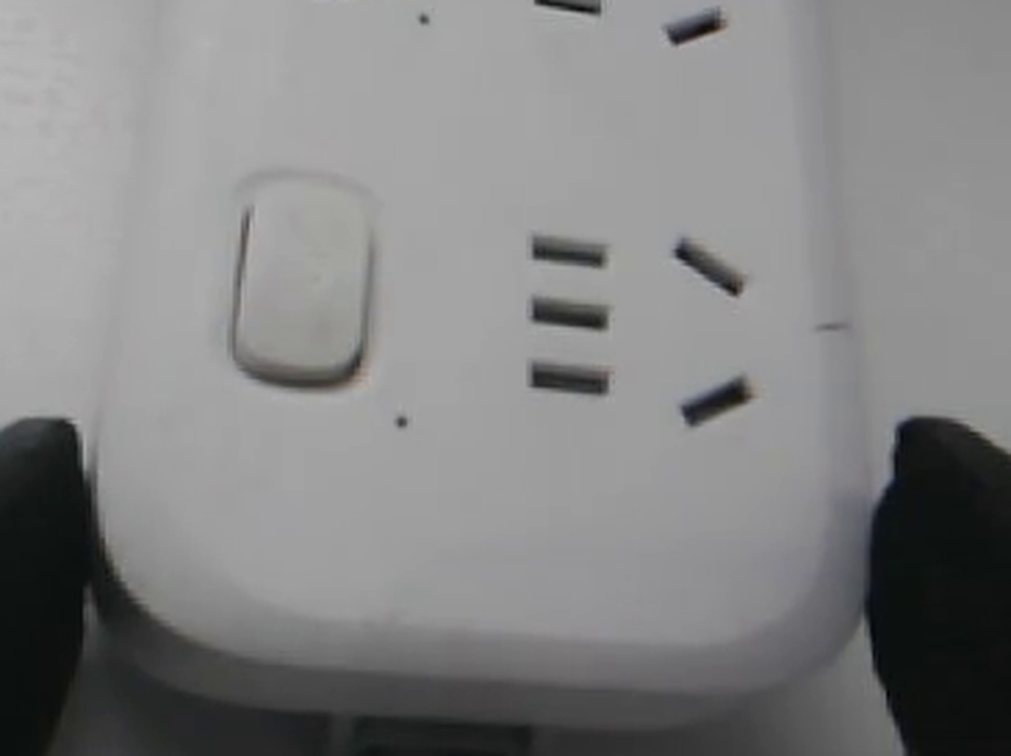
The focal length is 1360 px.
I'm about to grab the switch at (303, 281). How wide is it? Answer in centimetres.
Somewhere near 1.1 centimetres.

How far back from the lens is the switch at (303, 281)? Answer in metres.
About 0.123 metres.

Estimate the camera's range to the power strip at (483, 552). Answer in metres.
It's about 0.115 metres away.

